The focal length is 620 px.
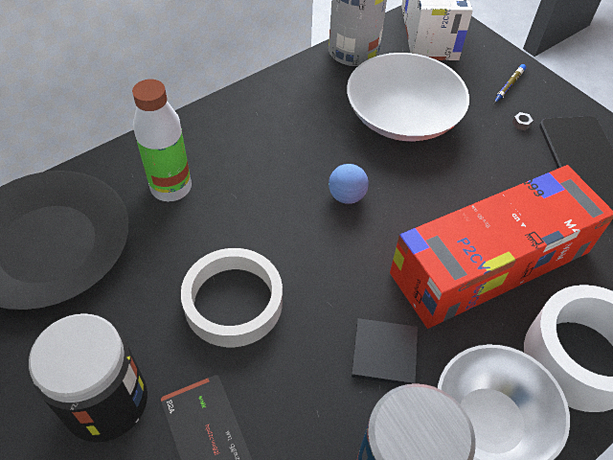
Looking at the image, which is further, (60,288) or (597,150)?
(597,150)

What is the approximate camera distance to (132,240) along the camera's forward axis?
647 millimetres

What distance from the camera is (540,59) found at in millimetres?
2041

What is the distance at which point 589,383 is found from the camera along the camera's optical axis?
1.694 ft

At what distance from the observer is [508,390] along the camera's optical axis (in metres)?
0.55

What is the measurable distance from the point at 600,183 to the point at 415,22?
1.003 ft

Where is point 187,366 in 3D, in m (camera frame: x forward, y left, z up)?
(0.567, 0.109, -0.124)

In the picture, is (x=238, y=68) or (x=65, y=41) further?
(x=238, y=68)

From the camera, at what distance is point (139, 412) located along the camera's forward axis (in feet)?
1.72

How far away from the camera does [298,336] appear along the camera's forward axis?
0.59 metres

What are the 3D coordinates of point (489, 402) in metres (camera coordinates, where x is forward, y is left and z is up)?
(0.550, -0.162, -0.153)

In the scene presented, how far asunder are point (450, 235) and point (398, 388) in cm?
18.2

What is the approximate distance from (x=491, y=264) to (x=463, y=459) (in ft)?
0.65

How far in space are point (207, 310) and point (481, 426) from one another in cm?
27.1

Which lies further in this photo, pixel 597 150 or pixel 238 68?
pixel 238 68

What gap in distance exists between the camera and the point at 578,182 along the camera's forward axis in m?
0.62

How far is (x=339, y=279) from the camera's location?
0.62 metres
